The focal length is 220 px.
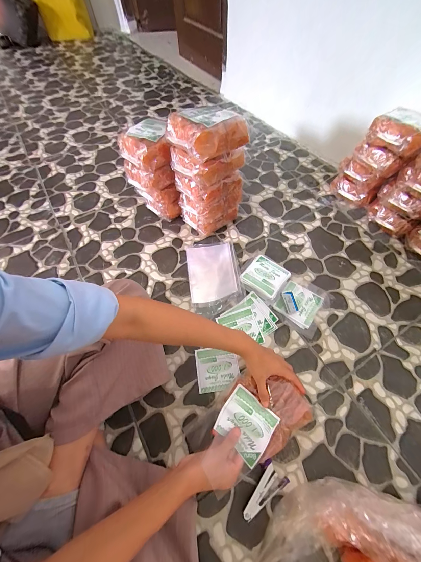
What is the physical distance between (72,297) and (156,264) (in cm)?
40.8

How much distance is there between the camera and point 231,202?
640 mm

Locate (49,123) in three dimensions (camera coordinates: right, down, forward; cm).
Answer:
(-65.0, -63.7, 90.1)

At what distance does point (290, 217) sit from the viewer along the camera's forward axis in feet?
2.32

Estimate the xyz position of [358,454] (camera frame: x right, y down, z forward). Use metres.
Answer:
(0.273, 0.319, 0.409)

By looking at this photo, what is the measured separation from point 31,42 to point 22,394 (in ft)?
5.27

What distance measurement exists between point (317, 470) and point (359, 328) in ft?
1.00

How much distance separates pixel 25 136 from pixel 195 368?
1.10m

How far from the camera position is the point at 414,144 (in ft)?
1.73

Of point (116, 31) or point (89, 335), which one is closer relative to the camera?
point (89, 335)

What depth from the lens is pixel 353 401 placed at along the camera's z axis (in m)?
0.45

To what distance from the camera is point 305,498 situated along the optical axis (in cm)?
34.4

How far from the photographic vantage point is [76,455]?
35.2 centimetres

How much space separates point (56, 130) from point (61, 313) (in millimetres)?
1027

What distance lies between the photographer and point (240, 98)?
3.665 feet

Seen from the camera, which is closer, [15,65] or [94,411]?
[94,411]

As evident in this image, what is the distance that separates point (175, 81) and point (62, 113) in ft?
1.94

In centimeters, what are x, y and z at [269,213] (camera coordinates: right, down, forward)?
(19.2, -22.0, 72.3)

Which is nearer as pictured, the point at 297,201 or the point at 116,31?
the point at 297,201

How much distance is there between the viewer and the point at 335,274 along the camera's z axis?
59.8 cm

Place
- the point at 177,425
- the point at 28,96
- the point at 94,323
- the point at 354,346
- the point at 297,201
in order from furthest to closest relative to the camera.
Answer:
the point at 28,96 > the point at 297,201 > the point at 354,346 > the point at 177,425 > the point at 94,323

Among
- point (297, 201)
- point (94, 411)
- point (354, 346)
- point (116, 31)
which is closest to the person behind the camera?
point (94, 411)

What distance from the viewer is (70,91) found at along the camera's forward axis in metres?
1.02
